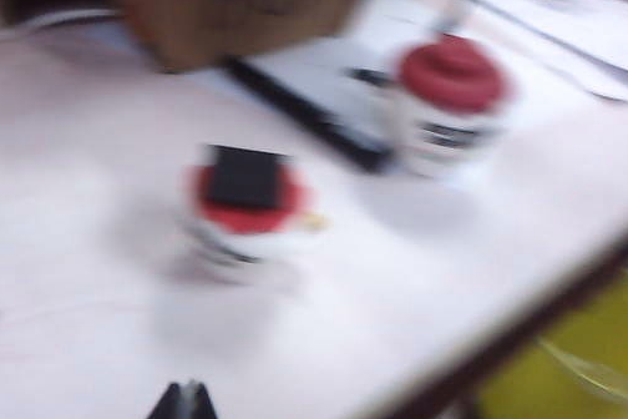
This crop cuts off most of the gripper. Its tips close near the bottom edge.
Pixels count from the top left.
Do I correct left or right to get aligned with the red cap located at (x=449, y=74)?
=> From what I can see, right.
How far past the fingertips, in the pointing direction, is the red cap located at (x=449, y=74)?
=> 21.3 cm or so.
